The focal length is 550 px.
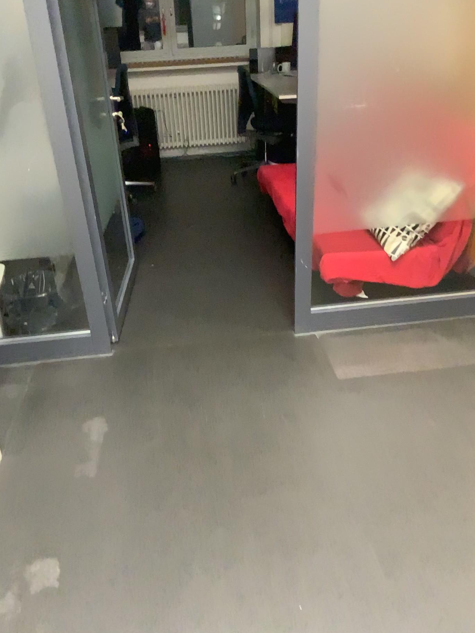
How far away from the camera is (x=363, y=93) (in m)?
2.23

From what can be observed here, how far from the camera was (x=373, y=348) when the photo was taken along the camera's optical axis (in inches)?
102

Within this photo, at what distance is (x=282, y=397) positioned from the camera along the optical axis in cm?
231

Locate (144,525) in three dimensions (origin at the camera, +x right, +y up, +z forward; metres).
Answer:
(-0.29, -0.66, 1.76)

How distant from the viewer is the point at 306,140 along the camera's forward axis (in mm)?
2325

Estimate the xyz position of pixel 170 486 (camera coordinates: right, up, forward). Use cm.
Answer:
(-23, -58, 190)

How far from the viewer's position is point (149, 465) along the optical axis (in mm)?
1989

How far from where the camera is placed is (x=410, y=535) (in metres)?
1.68

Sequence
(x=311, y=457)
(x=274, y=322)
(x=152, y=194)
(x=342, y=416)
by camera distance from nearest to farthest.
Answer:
(x=311, y=457) < (x=342, y=416) < (x=274, y=322) < (x=152, y=194)

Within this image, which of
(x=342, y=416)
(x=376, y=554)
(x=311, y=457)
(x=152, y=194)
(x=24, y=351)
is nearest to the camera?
(x=376, y=554)

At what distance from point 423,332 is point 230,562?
1.54 m

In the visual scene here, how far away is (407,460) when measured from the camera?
6.39 ft

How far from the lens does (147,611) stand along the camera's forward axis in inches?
59.1

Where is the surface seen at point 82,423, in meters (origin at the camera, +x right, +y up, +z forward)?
(-0.62, -0.43, 2.21)

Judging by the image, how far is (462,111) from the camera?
2.33 meters

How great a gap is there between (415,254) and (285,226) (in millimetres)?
1021

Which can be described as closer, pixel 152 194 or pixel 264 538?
pixel 264 538

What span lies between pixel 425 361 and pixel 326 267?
2.10 feet

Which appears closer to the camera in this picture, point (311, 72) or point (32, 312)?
point (311, 72)

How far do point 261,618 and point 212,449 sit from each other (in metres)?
0.68

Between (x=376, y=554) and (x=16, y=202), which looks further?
(x=16, y=202)

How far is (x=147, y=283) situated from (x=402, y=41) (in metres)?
1.88

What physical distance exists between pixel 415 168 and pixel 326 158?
0.40 metres
